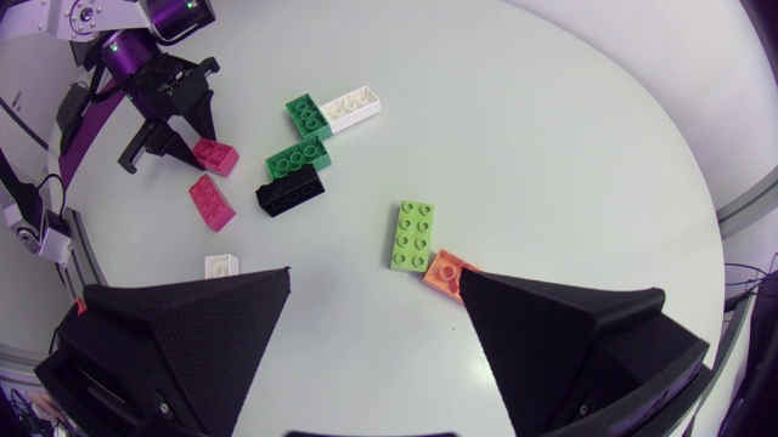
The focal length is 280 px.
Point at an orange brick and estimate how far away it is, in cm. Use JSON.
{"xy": [441, 278], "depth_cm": 22.7}
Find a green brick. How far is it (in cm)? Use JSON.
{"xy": [415, 217], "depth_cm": 24.6}
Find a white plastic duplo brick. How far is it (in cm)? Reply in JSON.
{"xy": [355, 107], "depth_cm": 30.3}
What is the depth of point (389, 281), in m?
0.244
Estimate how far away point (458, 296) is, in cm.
21.7
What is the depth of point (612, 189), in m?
0.268
